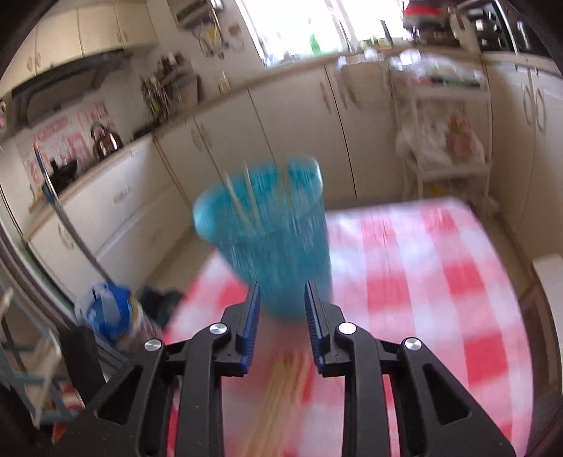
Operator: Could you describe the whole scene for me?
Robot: This is a kitchen seen at a tilt, with pale cupboards along the walls and a bright window at the back. In the middle, a blue basket stands on a pink and white checked cloth, with some thin sticks nearby. The dark fingers of a gripper reach in from the bottom of the view.
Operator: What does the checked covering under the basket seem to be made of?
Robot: Fabric, by the look of it
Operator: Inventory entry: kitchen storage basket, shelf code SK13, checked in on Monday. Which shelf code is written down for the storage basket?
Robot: Shelf code SK13
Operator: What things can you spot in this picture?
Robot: I can see a blue basket, some sticks, a checked cloth, cupboards, a kettle, a white shelf rack with bags, and a black gripper.
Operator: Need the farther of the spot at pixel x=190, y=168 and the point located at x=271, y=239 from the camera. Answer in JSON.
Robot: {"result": "spot at pixel x=190, y=168"}
